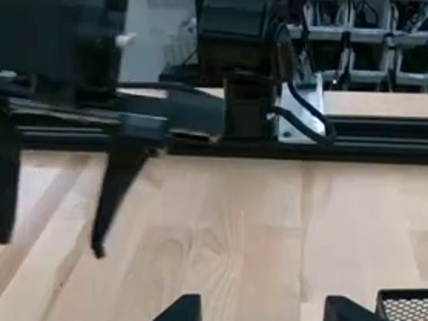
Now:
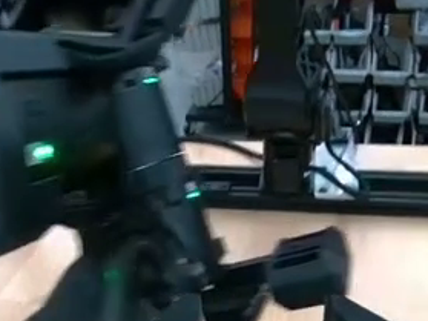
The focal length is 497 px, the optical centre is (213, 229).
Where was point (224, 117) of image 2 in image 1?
[198, 76]
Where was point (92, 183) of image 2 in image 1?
moved
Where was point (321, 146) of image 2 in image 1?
[285, 88]
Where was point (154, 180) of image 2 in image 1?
moved
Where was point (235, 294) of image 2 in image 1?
moved
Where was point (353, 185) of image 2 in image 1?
[319, 129]
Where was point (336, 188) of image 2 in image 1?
[301, 132]
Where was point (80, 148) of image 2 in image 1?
moved
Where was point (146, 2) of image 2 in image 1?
moved
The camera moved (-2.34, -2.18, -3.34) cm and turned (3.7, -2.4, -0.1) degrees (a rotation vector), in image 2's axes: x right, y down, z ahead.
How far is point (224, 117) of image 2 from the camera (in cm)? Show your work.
Match in image 1: (198, 76)
Lens distortion: small
Corrected for the turn = (198, 76) rotated by (-3.7, 2.4, 0.1) degrees = (219, 111)
Disparity in y = 111 - 117 = -6 px, too small to triangulate
Depth by eye ≈ 259.3 cm
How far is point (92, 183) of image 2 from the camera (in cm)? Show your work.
Match in image 1: it moved, so can't triangulate
Depth by eye ≈ 20.9 cm
